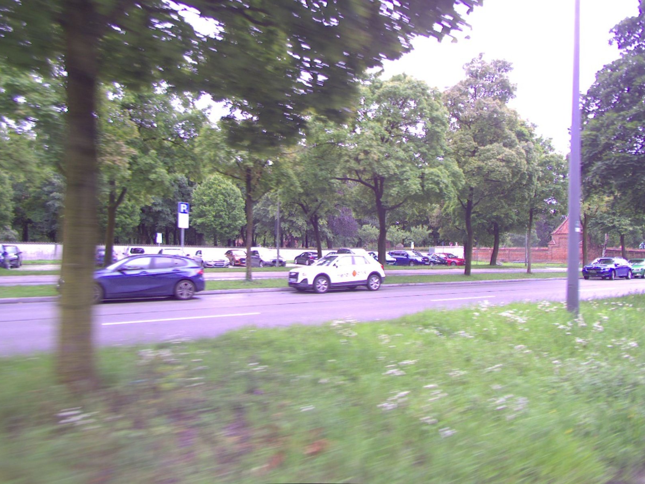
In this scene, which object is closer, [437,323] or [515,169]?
[437,323]

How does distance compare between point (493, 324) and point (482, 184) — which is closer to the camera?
point (493, 324)

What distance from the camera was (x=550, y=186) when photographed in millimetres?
26282

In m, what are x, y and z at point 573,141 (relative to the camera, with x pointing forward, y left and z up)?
(6.71, -4.17, 1.60)

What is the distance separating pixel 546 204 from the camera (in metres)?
26.7

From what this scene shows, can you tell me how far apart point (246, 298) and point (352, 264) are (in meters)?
4.97

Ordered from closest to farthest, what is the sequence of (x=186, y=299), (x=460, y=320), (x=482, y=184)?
(x=460, y=320) → (x=186, y=299) → (x=482, y=184)

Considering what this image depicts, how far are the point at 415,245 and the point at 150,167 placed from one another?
54038mm

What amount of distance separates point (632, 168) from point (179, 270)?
13.4 meters

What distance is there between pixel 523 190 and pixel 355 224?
50.9m

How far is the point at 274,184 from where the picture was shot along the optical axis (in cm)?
1807

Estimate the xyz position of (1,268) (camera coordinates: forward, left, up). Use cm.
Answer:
(1862, 1536, -124)

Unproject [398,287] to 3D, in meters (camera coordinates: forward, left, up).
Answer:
(17.23, -3.28, -1.91)

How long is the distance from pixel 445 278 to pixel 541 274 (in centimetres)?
943

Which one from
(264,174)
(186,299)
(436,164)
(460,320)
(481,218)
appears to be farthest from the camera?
(481,218)

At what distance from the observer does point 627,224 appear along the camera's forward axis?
33.5 metres

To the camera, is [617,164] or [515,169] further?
[515,169]

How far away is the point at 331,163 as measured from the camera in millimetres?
19452

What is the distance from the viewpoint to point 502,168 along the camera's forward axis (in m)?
20.8

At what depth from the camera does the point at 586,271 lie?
2789cm

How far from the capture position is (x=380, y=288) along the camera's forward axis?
17.0 m

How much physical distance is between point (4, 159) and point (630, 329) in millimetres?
24596

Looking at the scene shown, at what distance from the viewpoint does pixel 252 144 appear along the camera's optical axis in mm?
5442
